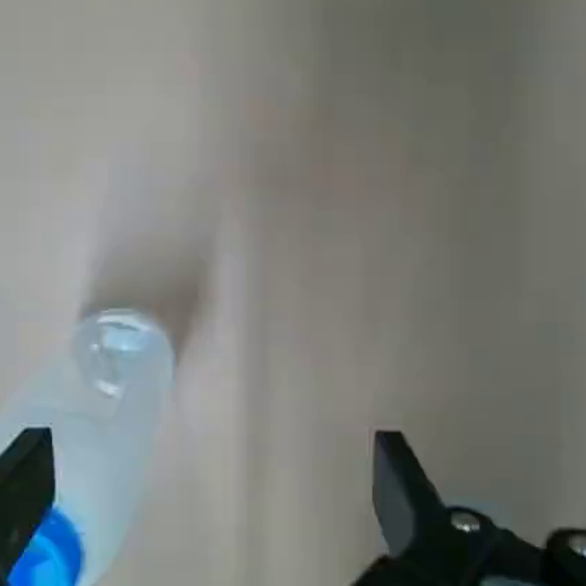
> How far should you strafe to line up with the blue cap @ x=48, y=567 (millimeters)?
73 millimeters to the left
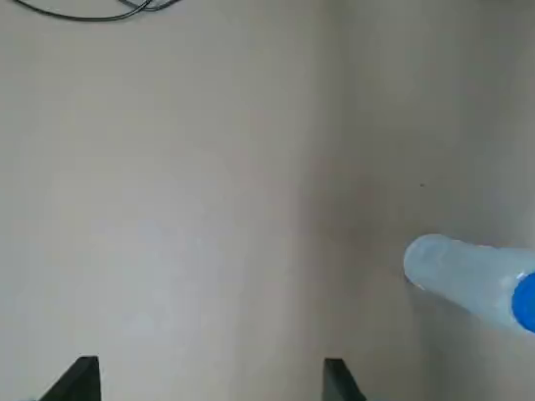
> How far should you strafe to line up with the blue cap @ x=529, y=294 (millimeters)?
280 millimeters to the right
